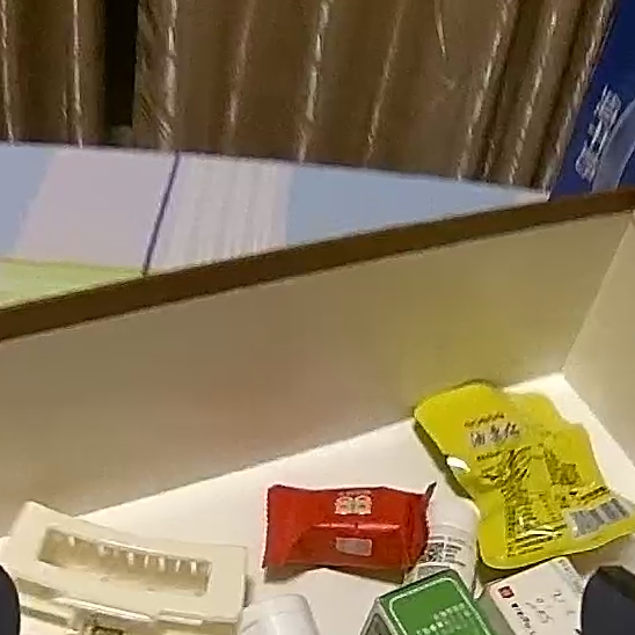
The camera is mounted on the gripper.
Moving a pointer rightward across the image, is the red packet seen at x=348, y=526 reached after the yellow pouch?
No
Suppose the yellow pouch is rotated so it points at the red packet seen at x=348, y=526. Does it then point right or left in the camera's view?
Left
